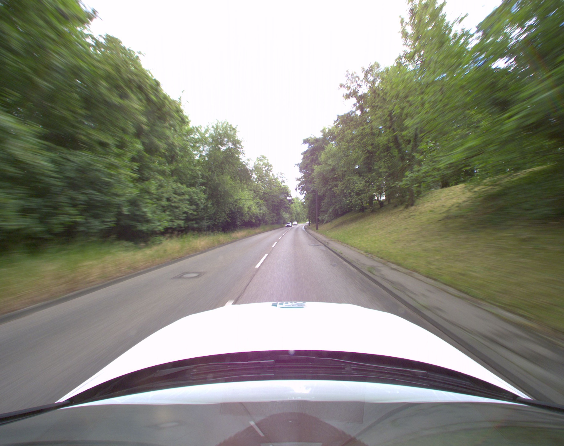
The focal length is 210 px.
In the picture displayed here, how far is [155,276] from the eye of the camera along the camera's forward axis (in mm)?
6086

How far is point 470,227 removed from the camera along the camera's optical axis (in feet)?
24.4

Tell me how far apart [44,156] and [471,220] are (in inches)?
530

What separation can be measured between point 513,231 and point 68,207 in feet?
38.9

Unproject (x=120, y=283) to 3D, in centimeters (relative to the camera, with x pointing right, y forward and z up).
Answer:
(-423, 540, -155)

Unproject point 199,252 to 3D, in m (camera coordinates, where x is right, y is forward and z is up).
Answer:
(-4.18, 10.19, -1.48)

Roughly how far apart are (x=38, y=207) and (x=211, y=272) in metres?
4.40

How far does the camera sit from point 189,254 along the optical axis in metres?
9.64

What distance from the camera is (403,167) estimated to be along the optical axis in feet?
47.0

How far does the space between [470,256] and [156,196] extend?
12.1 m

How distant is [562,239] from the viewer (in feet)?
14.4

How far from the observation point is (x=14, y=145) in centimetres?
377

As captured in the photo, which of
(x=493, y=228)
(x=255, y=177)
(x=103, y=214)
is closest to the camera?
(x=493, y=228)

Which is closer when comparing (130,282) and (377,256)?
(130,282)

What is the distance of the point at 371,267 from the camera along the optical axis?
6.04 m

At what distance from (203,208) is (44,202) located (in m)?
10.4

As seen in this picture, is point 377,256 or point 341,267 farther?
point 377,256

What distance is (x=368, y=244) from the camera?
1047 centimetres

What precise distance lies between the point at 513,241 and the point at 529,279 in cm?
210

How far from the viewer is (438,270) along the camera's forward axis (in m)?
5.14

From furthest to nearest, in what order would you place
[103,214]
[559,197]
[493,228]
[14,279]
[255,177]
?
[255,177] > [103,214] > [493,228] > [559,197] > [14,279]

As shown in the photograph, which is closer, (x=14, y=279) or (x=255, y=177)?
(x=14, y=279)

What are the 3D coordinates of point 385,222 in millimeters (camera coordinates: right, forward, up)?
(6928, 14614, -64)
